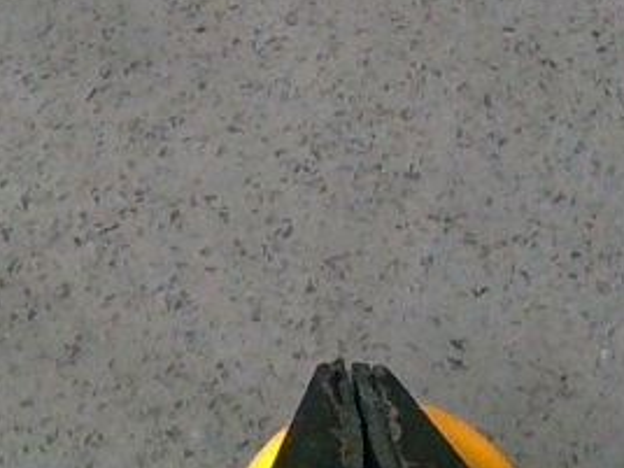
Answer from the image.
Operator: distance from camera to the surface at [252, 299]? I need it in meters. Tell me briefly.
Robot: Measured from the camera, the surface at [252, 299] is 0.212 m away.
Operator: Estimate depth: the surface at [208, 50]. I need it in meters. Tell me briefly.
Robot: Seen from the camera, the surface at [208, 50] lies at a depth of 0.245 m.
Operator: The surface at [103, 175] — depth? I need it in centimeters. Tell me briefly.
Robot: Along the camera's viewing axis, the surface at [103, 175] is 22.6 cm out.
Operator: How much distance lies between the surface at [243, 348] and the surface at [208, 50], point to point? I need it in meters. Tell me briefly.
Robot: Straight-line distance, the surface at [243, 348] to the surface at [208, 50]: 0.085 m.
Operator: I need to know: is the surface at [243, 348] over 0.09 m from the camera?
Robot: yes
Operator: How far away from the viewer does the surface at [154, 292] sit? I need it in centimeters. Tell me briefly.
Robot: The camera sees the surface at [154, 292] at a depth of 21.2 cm.
